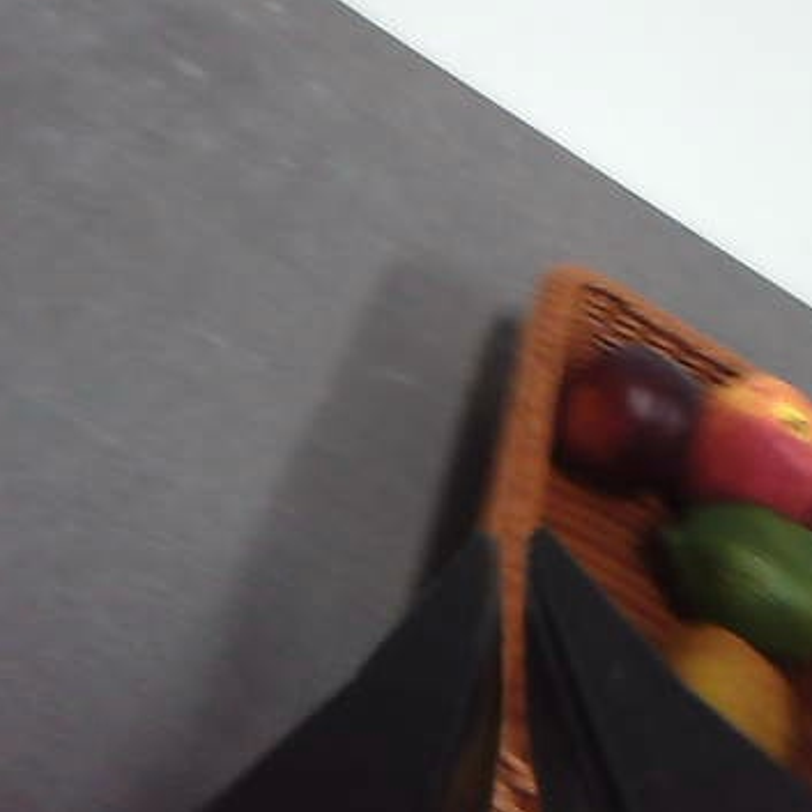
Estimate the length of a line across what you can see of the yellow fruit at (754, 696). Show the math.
Real span ~ 4.9 cm
Endpoints: (679, 633), (796, 730)
Apparent span = sqrt((796 - 679)**2 + (730 - 633)**2) = 152 px
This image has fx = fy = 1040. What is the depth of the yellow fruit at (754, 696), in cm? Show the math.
Distance = focal length * real span / apparent span = 1040 * 4.9 / 152 = 33.5 cm
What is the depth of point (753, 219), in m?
0.797
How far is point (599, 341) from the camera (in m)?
0.493
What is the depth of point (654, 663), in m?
0.091
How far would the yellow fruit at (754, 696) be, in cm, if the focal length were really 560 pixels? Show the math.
Distance = focal length * real span / apparent span = 560 * 4.9 / 152 = 18.1 cm
